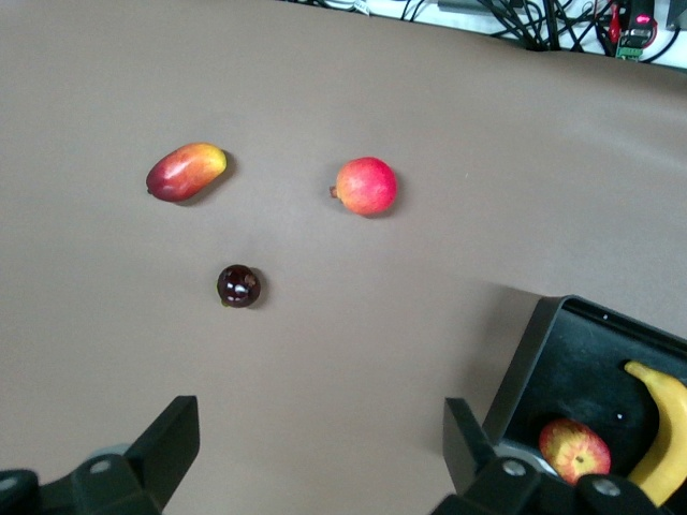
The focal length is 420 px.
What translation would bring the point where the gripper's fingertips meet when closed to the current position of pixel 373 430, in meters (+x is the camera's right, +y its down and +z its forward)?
(0.047, 0.177, 0.425)

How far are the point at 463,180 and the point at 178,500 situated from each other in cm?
63.9

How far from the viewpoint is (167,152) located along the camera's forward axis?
634 millimetres

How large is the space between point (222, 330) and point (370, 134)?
1.182 feet

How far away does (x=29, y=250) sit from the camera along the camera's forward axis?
0.672 m

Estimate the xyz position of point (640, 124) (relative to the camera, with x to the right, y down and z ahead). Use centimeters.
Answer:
(38.0, -17.8, 53.3)

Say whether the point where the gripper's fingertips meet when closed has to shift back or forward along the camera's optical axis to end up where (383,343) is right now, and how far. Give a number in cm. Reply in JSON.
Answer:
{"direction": "forward", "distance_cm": 42.1}

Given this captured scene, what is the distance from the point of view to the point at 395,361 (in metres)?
0.584

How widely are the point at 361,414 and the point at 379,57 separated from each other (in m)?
0.507

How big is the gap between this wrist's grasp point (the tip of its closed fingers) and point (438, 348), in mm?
436

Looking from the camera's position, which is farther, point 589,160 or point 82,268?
point 82,268

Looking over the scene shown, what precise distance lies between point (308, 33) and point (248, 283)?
1.215ft

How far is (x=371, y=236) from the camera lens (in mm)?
587

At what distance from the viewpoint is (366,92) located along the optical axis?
0.587 meters

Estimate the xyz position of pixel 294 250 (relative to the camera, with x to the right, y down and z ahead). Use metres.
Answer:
(-0.076, -0.017, 0.604)

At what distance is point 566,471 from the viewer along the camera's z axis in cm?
48.6

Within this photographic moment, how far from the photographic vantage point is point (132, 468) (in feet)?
0.359

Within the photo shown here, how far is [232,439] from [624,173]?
0.661 meters

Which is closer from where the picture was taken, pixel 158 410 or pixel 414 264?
pixel 414 264

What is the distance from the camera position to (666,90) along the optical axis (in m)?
0.529

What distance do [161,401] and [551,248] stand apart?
2.007 ft

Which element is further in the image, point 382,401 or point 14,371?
point 14,371

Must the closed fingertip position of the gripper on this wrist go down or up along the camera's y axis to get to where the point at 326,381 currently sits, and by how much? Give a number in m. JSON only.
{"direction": "down", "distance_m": 0.110}

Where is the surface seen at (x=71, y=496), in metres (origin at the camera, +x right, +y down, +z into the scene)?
(-0.065, 0.055, 0.098)

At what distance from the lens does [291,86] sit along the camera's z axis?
0.603 metres
